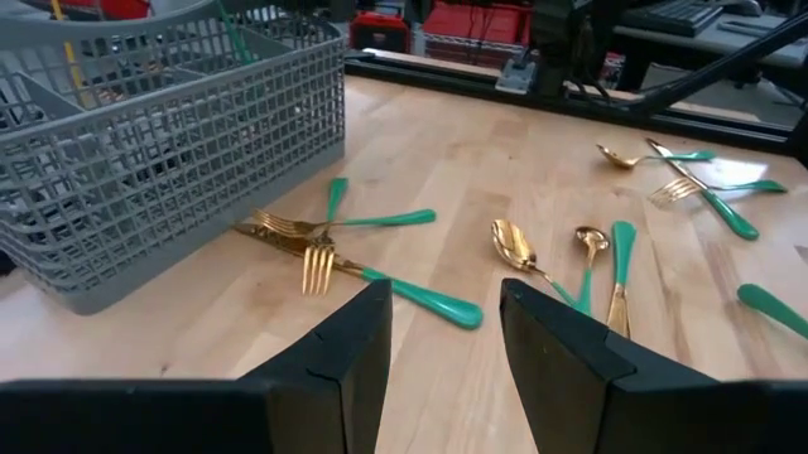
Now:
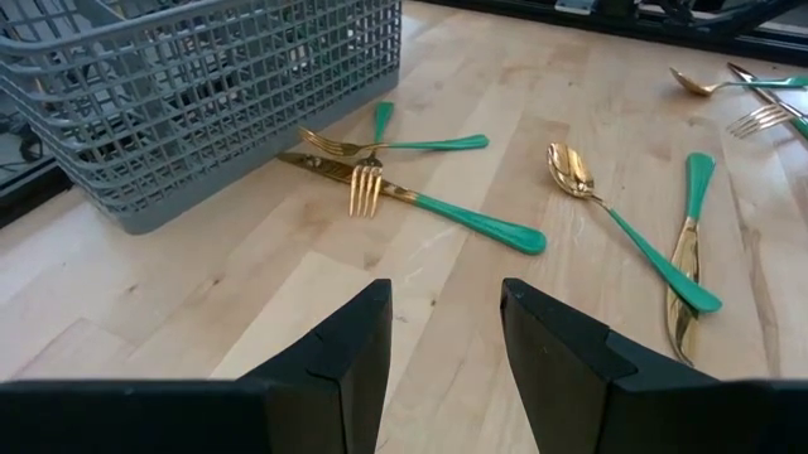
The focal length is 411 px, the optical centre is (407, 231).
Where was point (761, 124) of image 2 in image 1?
[677, 194]
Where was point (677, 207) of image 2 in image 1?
[608, 275]
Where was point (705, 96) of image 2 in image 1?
[628, 169]
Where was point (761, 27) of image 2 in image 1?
[671, 107]
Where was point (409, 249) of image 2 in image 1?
hidden
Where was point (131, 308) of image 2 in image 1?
hidden
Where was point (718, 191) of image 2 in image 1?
[644, 257]
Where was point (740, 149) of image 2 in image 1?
[660, 218]
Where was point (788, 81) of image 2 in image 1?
[695, 154]
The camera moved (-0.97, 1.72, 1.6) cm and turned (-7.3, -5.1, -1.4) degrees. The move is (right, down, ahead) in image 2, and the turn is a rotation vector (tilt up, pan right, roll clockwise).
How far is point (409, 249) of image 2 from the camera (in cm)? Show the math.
Match in image 1: hidden, so can't triangulate
Depth by eye: about 28.1 cm
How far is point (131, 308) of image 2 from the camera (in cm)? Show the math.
Match in image 1: hidden, so can't triangulate
Depth by eye: about 24.1 cm
